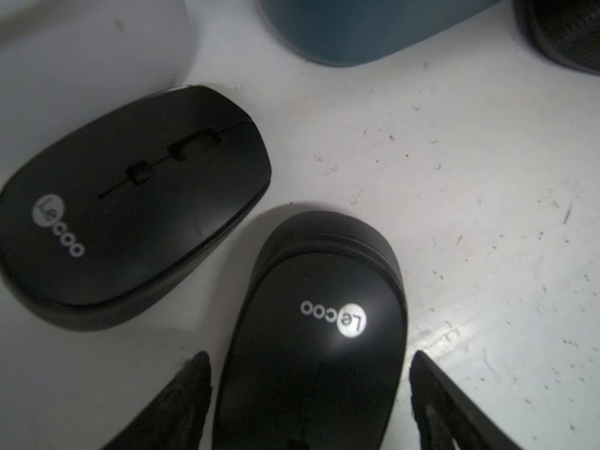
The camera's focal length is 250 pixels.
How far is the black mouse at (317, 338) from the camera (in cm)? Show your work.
Physical span ≈ 5.4 cm
Endpoints: (236, 324), (404, 354)
Span in pixels = √((404 - 236)² + (354 - 324)²) = 171 px
Depth = focal length · physical span / span in pixels = 250 · 5.4 / 171 = 7.9 cm
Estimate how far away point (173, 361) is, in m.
0.10
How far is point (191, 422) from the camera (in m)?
0.08
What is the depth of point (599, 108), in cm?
13.1
